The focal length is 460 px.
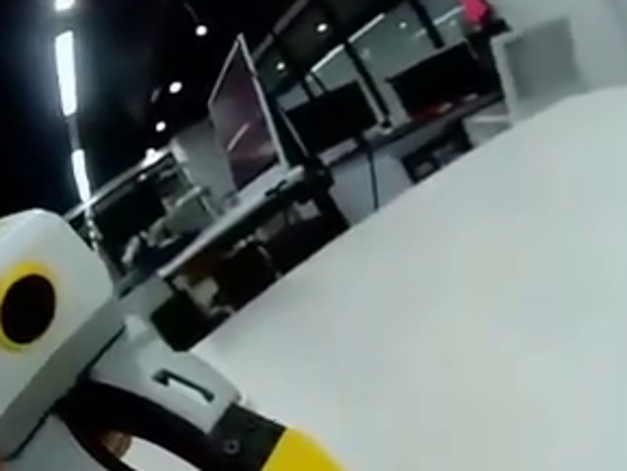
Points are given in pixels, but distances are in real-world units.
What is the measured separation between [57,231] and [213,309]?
3496 mm

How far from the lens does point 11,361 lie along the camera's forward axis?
0.117 m

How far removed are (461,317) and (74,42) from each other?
3062mm

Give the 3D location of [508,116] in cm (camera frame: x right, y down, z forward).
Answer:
(72.2, -49.4, 163.0)

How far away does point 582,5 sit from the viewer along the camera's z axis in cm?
163.1

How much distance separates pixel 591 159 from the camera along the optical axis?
0.441m

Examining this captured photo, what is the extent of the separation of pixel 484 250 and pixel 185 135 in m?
4.688

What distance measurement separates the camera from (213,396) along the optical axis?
0.154 meters

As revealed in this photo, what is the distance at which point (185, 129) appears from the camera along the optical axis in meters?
4.646

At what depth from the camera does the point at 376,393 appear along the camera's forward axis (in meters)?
0.243

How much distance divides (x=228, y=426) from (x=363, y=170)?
1951 mm

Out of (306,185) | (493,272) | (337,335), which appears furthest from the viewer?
(306,185)

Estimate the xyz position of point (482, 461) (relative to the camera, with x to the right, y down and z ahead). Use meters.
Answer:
(0.066, 0.087, 0.155)

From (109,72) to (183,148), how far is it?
148.4 cm

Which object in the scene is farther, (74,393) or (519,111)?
(519,111)

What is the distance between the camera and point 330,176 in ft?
2.541

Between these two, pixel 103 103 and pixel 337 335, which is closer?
pixel 337 335

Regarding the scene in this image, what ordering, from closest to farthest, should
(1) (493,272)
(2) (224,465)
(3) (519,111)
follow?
(2) (224,465), (1) (493,272), (3) (519,111)

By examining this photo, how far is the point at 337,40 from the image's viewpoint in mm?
3834

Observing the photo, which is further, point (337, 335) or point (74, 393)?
point (337, 335)

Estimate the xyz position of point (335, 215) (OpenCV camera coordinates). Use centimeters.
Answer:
(3.8, -3.6, 83.8)

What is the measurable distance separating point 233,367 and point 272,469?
11.32 inches

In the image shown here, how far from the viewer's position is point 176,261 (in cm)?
65.4
